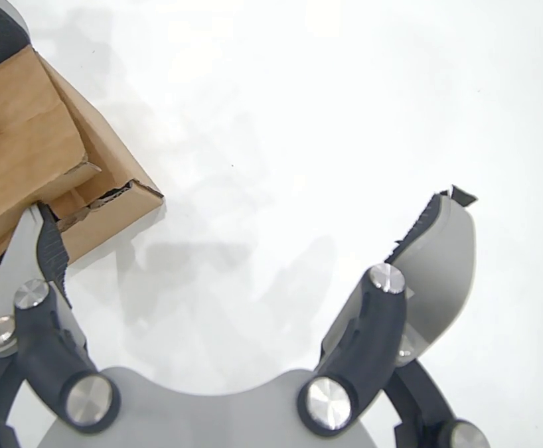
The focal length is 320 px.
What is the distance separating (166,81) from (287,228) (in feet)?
0.432

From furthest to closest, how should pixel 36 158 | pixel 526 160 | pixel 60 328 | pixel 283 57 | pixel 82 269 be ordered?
pixel 526 160 > pixel 283 57 > pixel 82 269 > pixel 36 158 > pixel 60 328

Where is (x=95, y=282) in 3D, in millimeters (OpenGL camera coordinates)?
(-116, -39, -198)

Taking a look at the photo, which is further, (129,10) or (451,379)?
(451,379)

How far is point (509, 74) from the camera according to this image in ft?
0.812

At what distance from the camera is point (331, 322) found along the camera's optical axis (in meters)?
0.224

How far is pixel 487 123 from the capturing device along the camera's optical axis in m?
0.244

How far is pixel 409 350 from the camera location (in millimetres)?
90

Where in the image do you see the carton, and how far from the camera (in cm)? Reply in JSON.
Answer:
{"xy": [6, 166], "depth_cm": 10.7}

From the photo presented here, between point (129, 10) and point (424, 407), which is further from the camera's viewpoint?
point (129, 10)

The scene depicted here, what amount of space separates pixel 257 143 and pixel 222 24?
0.302ft

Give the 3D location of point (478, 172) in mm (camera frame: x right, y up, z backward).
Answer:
(145, 36, -242)

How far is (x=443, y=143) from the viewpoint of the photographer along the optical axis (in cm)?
23.8

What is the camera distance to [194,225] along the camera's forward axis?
0.209 m

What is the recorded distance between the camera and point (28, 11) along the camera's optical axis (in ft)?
0.614

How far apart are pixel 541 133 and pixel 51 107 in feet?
1.062

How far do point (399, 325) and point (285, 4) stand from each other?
231 millimetres

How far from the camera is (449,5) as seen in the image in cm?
24.0
